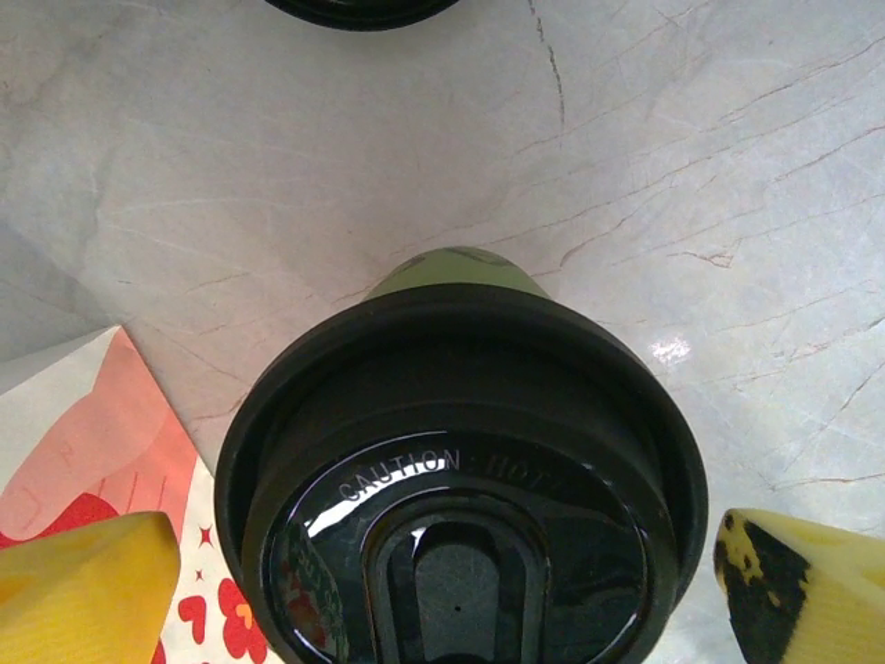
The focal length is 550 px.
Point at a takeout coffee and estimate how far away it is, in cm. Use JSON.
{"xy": [465, 471], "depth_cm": 7.8}
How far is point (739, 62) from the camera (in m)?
0.166
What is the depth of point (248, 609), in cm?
21.9
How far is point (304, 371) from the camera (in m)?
0.088
